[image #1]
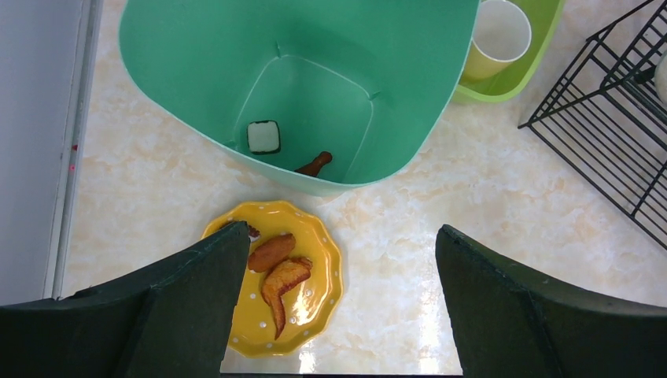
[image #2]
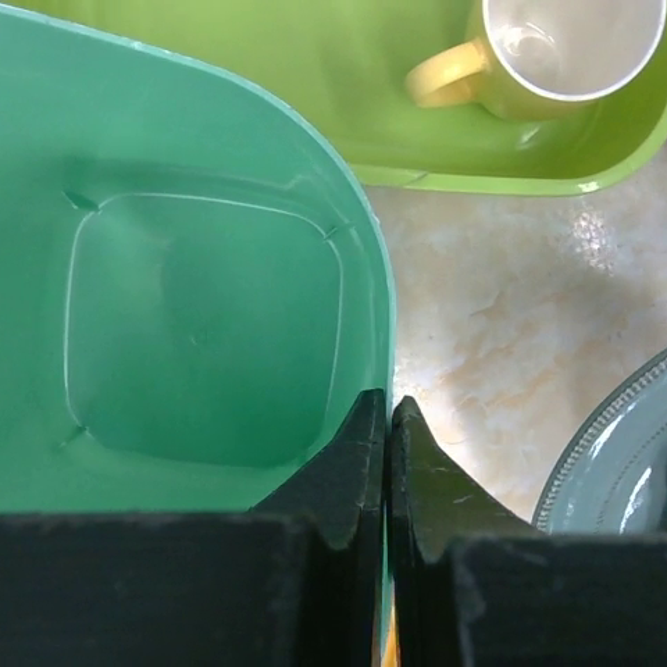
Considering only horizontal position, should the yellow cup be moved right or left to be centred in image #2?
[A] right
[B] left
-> B
